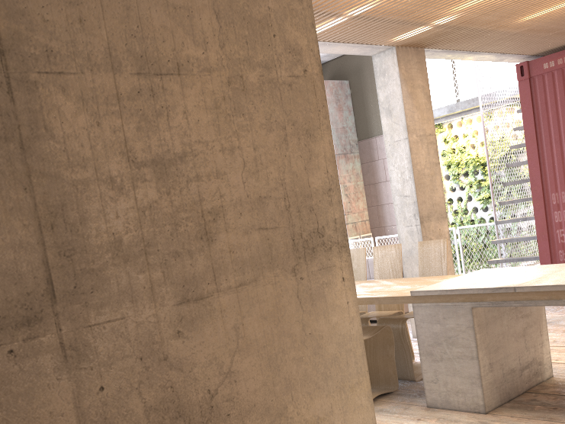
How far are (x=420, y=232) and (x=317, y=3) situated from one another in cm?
300

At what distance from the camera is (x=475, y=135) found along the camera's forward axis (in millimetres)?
13977

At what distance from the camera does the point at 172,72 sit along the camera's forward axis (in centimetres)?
294

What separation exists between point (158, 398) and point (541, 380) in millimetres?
3657

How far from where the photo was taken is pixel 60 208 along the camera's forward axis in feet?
8.24

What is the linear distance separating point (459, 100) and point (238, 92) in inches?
463

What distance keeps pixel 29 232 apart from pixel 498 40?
7129 millimetres

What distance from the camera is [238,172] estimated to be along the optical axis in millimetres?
3105

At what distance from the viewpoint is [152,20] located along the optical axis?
2.90 metres

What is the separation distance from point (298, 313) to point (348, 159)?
12573 mm

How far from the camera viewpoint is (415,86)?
7788 millimetres

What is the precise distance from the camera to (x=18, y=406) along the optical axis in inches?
90.3

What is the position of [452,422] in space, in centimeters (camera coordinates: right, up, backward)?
(120, -148, -460)

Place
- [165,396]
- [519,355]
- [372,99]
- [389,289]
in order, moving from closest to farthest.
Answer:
[165,396] < [519,355] < [389,289] < [372,99]

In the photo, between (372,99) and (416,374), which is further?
(372,99)

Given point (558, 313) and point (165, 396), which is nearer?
point (165, 396)

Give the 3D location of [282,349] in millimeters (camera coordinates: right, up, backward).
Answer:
(1, -657, -3149)

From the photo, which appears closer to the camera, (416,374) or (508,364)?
(508,364)

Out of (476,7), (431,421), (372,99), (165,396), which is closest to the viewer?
(165,396)

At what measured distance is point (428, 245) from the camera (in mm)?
6439

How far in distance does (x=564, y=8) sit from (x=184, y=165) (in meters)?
5.87

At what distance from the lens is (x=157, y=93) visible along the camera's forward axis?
2871mm

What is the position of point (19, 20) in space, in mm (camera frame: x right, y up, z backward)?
(-957, 690, -2514)
